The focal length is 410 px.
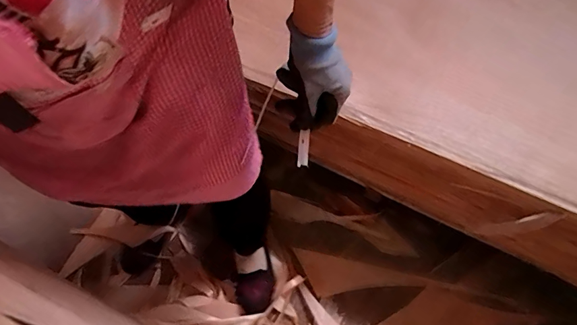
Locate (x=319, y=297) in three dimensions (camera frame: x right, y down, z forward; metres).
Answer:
(0.078, 0.344, 1.039)

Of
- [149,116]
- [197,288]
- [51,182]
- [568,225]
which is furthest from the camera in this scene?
[197,288]

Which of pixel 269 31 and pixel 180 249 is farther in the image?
pixel 180 249

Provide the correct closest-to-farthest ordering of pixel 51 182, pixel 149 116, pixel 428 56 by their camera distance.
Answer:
pixel 149 116 < pixel 51 182 < pixel 428 56

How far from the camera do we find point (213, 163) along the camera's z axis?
0.553 meters

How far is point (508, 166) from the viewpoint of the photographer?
740 mm

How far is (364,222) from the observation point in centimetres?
112.8

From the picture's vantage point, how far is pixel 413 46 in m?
0.865

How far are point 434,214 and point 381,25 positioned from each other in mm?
440

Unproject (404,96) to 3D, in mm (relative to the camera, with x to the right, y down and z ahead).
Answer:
(230, -132, 807)

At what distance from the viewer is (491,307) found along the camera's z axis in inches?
40.55

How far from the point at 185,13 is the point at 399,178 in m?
0.582

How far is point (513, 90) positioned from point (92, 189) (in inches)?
31.32

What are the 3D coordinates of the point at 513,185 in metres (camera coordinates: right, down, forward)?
(0.405, 0.042, 0.730)

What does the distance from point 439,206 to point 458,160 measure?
14.8 centimetres

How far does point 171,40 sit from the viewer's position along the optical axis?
421 mm

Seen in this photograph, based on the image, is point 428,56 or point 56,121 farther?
point 428,56

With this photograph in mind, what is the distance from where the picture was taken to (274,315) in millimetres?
1006

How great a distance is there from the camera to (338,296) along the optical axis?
1039mm

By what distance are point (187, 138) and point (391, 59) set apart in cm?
53.4

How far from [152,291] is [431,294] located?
0.717 meters

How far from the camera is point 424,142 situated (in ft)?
2.493

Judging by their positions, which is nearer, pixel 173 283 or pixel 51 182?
pixel 51 182
